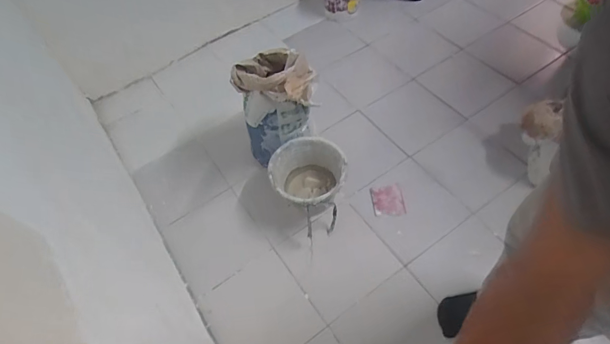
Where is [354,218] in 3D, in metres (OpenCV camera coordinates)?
(0.162, 0.154, 1.266)

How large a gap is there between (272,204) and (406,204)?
45.4 centimetres

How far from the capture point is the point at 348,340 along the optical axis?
3.523 feet

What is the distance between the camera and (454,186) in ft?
4.346

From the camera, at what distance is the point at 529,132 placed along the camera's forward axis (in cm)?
122.6

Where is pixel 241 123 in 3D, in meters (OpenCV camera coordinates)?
(-0.229, -0.174, 1.384)

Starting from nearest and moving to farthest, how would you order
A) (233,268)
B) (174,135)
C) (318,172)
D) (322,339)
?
1. (322,339)
2. (233,268)
3. (318,172)
4. (174,135)

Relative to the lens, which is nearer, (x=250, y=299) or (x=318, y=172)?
(x=250, y=299)

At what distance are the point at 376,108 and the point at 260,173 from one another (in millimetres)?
516

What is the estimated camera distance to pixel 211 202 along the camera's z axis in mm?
1346

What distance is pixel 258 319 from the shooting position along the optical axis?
111.2 cm

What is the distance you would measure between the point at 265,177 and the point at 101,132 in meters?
0.703

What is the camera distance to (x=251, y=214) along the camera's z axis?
131.3 cm

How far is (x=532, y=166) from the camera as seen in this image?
1.289 meters

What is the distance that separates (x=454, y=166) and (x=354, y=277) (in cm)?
55.8

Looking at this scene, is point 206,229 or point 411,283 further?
point 206,229

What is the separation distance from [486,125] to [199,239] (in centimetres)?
113.5

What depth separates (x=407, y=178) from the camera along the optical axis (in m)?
1.344

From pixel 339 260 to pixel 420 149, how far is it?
0.527 meters

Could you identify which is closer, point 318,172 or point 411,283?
point 411,283

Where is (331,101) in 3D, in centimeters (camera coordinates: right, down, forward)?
(10.3, -27.3, 148.8)

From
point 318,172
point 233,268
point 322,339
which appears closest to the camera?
point 322,339

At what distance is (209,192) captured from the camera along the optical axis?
1350 millimetres
